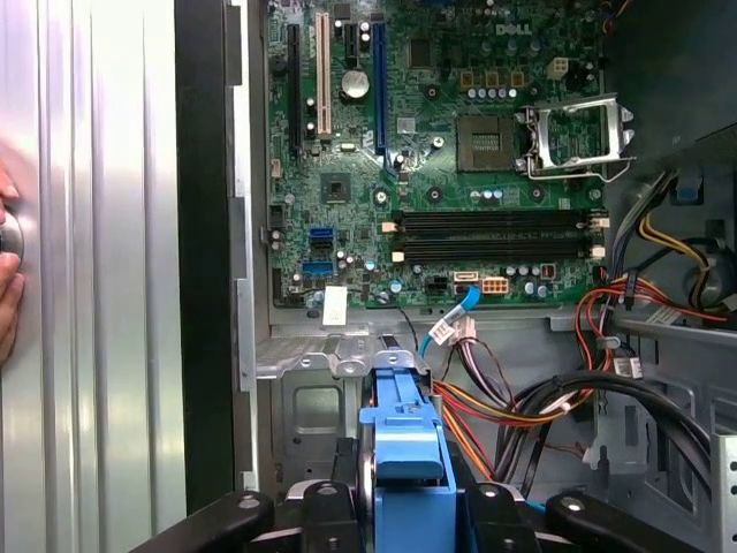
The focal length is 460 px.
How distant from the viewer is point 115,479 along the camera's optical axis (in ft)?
1.14

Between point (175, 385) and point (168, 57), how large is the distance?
0.25 meters

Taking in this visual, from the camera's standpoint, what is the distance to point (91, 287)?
0.35 metres

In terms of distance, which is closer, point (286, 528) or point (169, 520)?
point (286, 528)

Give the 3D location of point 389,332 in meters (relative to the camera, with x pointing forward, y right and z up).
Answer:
(0.341, 0.016, -0.037)

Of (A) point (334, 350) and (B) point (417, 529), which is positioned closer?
(B) point (417, 529)

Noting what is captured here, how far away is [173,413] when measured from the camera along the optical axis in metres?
0.35

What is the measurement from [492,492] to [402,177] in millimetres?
256

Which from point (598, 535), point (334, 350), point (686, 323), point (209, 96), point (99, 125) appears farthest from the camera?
point (99, 125)

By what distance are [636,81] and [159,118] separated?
345 millimetres

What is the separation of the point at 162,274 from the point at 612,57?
14.73 inches

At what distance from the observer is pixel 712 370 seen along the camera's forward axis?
234 mm

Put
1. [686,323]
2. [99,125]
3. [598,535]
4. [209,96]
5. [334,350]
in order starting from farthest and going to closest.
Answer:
1. [99,125]
2. [686,323]
3. [334,350]
4. [209,96]
5. [598,535]

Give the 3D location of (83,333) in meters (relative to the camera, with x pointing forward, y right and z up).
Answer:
(0.346, -0.219, -0.039)

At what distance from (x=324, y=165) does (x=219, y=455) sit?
0.727 ft

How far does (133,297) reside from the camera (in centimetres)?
34.7

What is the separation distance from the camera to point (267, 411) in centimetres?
34.1

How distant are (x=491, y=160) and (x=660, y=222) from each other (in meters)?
0.14

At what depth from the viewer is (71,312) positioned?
1.136 feet

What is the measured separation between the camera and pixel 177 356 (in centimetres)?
34.8

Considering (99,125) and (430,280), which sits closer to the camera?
(430,280)

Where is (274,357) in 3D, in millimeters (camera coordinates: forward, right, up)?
(220, -45, -36)

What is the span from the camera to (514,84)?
32.9cm
